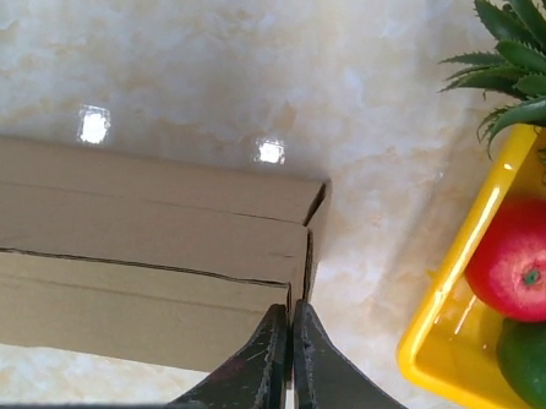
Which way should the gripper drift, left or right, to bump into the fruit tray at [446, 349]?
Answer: right
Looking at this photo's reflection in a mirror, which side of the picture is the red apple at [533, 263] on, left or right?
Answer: left
